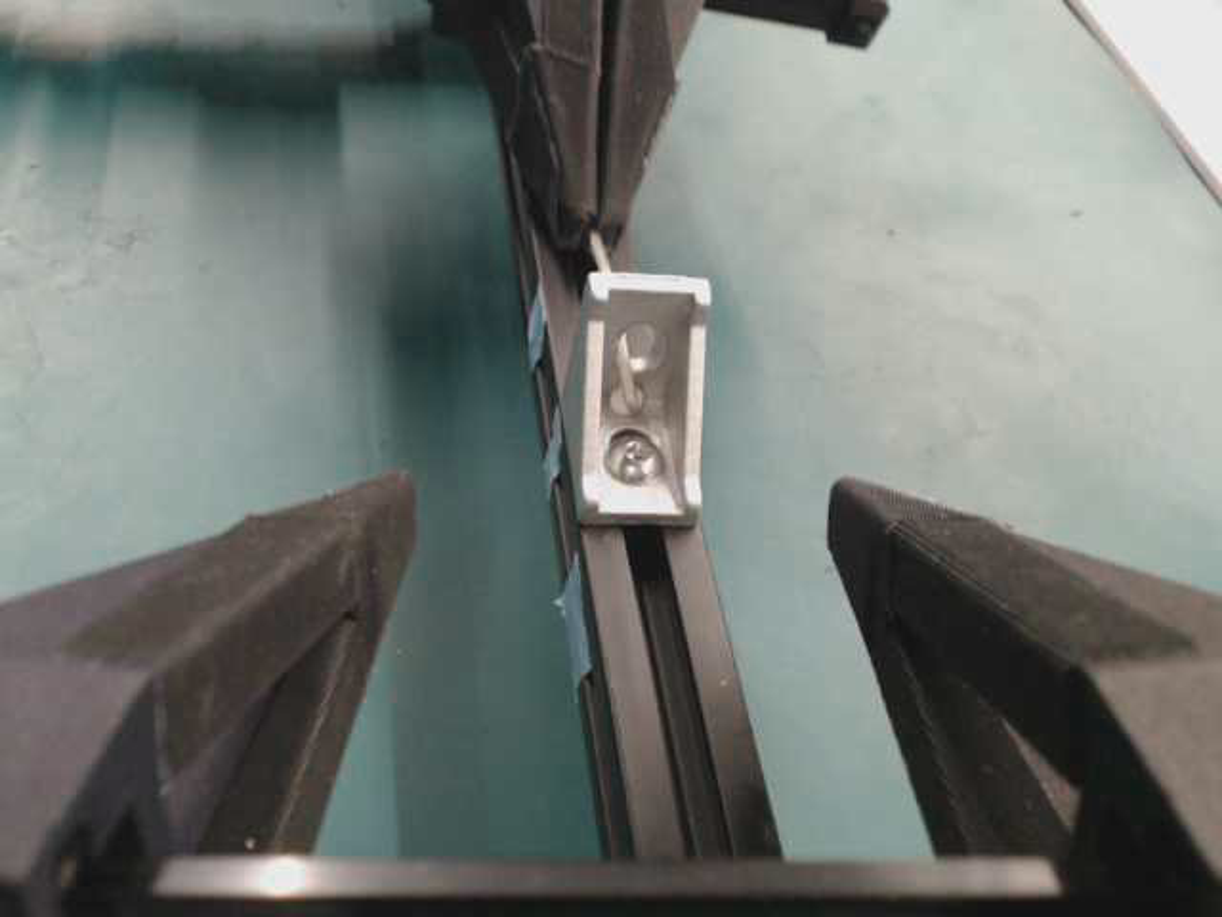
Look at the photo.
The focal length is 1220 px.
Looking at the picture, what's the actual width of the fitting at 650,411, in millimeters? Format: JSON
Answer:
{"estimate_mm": 23}
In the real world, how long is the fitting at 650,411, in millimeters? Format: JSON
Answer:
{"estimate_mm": 37}
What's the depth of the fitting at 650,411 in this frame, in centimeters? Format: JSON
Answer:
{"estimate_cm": 19.5}
